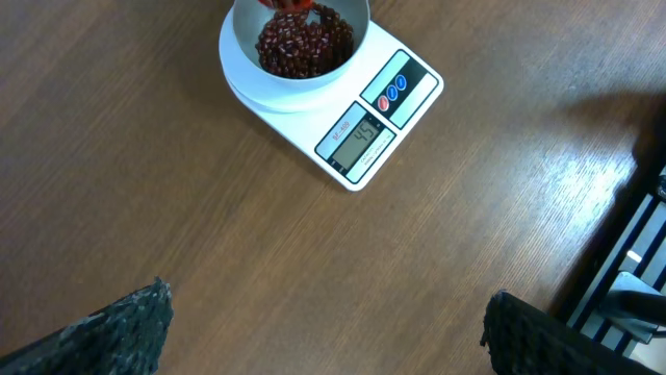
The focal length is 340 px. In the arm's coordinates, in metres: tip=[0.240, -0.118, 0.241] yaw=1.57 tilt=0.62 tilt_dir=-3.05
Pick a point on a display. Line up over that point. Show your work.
Display: pixel (361, 136)
Spot straight below the gripper: (347, 261)
Gap right in the picture ~ 0.014 m
Gap up in the picture ~ 0.124 m
Picture right, in the arm's axes = (cos(yaw), sin(yaw)) = (cos(1.57), sin(1.57)) = (0.001, 1.000)
Picture up, in the arm's axes = (-sin(yaw), cos(yaw)) = (-1.000, 0.001)
Move = gap right * picture right + gap up * picture up = 0.014 * (0.001, 1.000) + 0.124 * (-1.000, 0.001) = (-0.124, 0.014) m
Goal = tip + move = (0.240, -0.118) + (-0.124, 0.014) = (0.116, -0.104) m
Distance to move = sqrt((-0.124)**2 + 0.014**2) = 0.125 m
Lined up already (within 0.02 m)? 0.125 >= 0.02, so no
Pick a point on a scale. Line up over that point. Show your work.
Scale: pixel (346, 120)
Spot straight below the gripper: (347, 261)
Gap right in the picture ~ -0.002 m
Gap up in the picture ~ 0.141 m
Picture right, in the arm's axes = (cos(yaw), sin(yaw)) = (cos(1.57), sin(1.57)) = (0.001, 1.000)
Picture up, in the arm's axes = (-sin(yaw), cos(yaw)) = (-1.000, 0.001)
Move = gap right * picture right + gap up * picture up = -0.002 * (0.001, 1.000) + 0.141 * (-1.000, 0.001) = (-0.141, -0.002) m
Goal = tip + move = (0.240, -0.118) + (-0.141, -0.002) = (0.099, -0.120) m
Distance to move = sqrt((-0.141)**2 + (-0.002)**2) = 0.141 m
Lined up already (within 0.02 m)? 0.141 >= 0.02, so no
